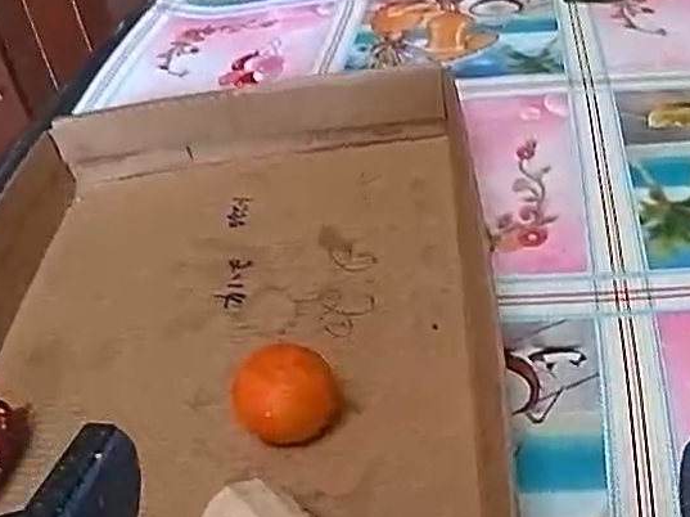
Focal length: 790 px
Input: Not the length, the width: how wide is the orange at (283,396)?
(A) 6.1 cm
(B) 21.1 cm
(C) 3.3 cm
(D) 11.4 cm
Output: C
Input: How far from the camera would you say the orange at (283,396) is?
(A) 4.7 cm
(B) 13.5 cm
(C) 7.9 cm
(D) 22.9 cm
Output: D
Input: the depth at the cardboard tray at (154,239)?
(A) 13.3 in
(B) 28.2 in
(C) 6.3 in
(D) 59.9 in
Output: A
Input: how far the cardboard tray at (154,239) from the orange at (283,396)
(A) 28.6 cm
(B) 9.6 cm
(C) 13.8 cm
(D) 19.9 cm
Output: C
